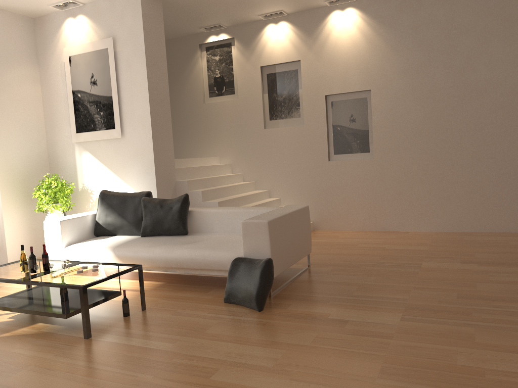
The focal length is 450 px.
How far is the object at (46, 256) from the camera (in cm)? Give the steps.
Endpoints: (43, 244), (47, 271)
Real size ≈ 25.0 cm
Size in the image = sqrt((47 - 43)^2 + (271 - 244)^2) = 27 px
Distance = focal length * real size / size in the image = 450 * 25.0 / 27 = 416.7 cm
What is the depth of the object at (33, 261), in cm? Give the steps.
Endpoints: (30, 246), (33, 273)
Real size ≈ 24.8 cm
Size in the image = sqrt((33 - 30)^2 + (273 - 246)^2) = 27 px
Distance = focal length * real size / size in the image = 450 * 24.8 / 27 = 413.3 cm
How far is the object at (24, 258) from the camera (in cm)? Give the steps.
Endpoints: (22, 244), (25, 272)
Real size ≈ 25.8 cm
Size in the image = sqrt((25 - 22)^2 + (272 - 244)^2) = 28 px
Distance = focal length * real size / size in the image = 450 * 25.8 / 28 = 414.6 cm
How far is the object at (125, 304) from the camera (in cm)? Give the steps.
Endpoints: (124, 289), (126, 316)
Real size ≈ 24.4 cm
Size in the image = sqrt((126 - 124)^2 + (316 - 289)^2) = 27 px
Distance = focal length * real size / size in the image = 450 * 24.4 / 27 = 406.7 cm
